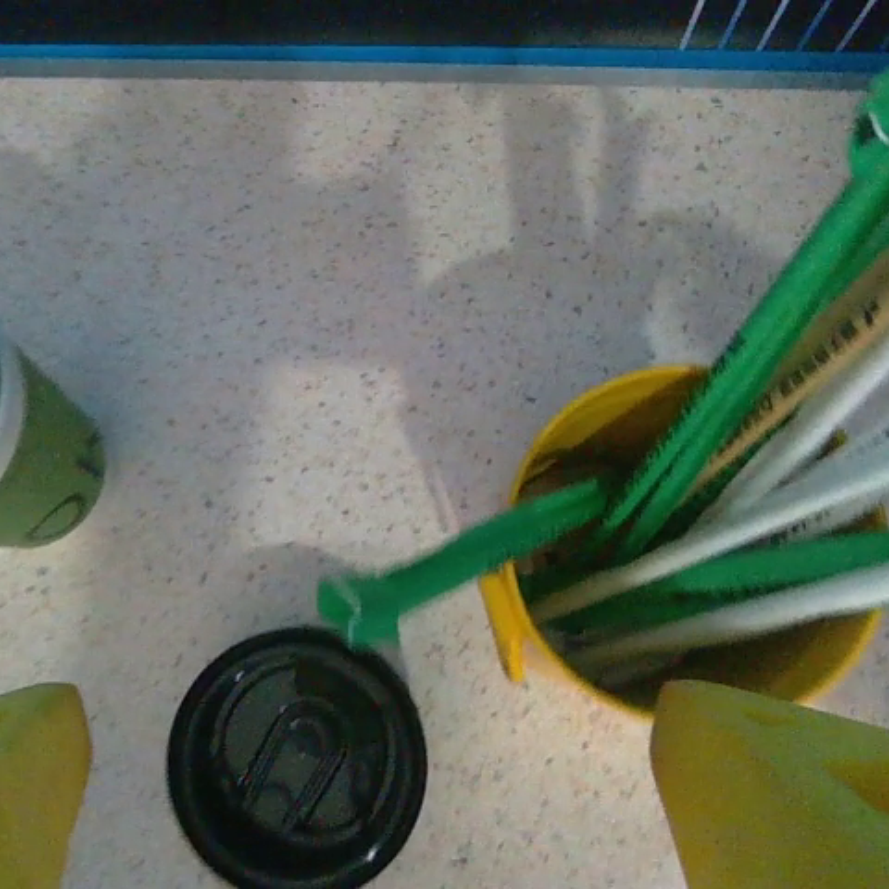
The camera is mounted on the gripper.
**Question:** How much more forward travel do the fingers need to be level with the yellow cup located at column 617, row 421, in cm? Number only.
**Answer:** 13.7

**Question:** How much more forward travel do the fingers need to be level with the round black plastic lid located at column 295, row 758, in cm? Number only.
**Answer:** 11.8

**Question:** Aligning with the round black plastic lid located at column 295, row 758. Lateral correction? Vertical correction, in cm? Number only. Use signs: + is left and up.
**Answer:** [2.5, -14.4]

**Question:** How far to the left or right of where the gripper is pointing is the yellow cup located at column 617, row 421, in cm? Number only. Count left as positive.
**Answer:** -7.8

